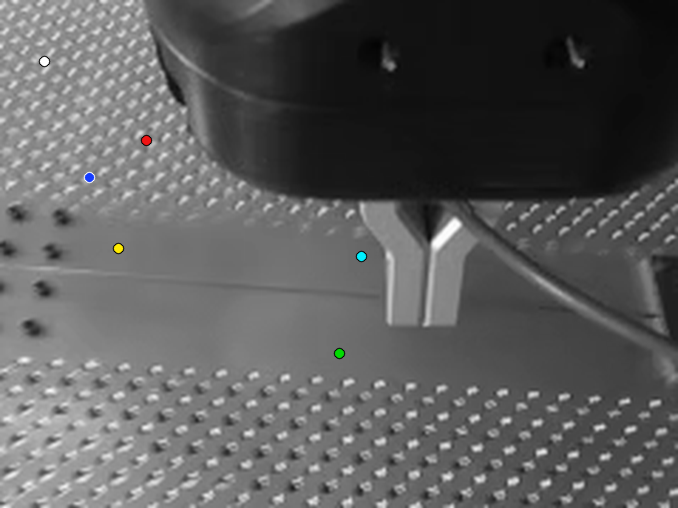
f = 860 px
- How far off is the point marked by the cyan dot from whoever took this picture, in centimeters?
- 60.4 centimeters
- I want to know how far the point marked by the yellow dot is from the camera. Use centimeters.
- 58.9 centimeters
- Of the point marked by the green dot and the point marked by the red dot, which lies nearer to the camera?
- the point marked by the green dot
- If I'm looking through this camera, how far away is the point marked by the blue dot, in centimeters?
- 62.3 centimeters
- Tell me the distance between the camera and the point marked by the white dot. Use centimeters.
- 69.0 centimeters
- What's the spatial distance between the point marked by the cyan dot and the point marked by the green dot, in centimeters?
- 8.1 centimeters
